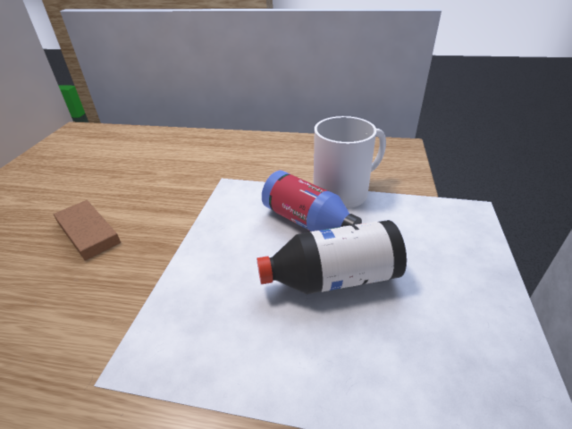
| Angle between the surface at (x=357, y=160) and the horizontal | 90 degrees |
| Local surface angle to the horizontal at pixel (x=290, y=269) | 60 degrees |
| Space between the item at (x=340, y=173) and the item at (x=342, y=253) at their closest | 92 millimeters |
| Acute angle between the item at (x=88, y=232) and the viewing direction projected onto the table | 42 degrees |
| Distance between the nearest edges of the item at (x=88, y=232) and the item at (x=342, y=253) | 206 millimeters |
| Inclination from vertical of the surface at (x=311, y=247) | 75 degrees |
